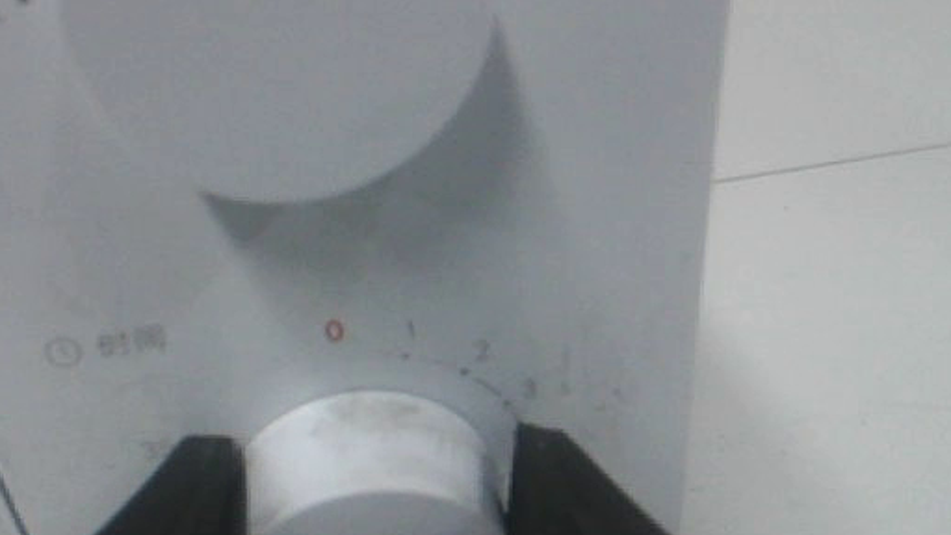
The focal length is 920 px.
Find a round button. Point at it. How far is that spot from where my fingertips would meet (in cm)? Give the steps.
Where the fingertips would meet: at (370, 500), depth: about 12.0 cm
Round button: at (279, 21), depth: about 7.9 cm
Ahead = object depth - fingertip depth = 7.9 - 12.0 = -4.1 cm
Right of the fingertips: about -0.8 cm
Down from the fingertips: about -5.1 cm
Distance = sqrt(ahead^2 + right^2 + down^2) = sqrt((-4.1)^2 + (-0.8)^2 + (-5.1)^2) = 6.6 cm
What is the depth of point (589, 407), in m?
0.126
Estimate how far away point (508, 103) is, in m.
0.102
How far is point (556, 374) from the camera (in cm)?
12.2
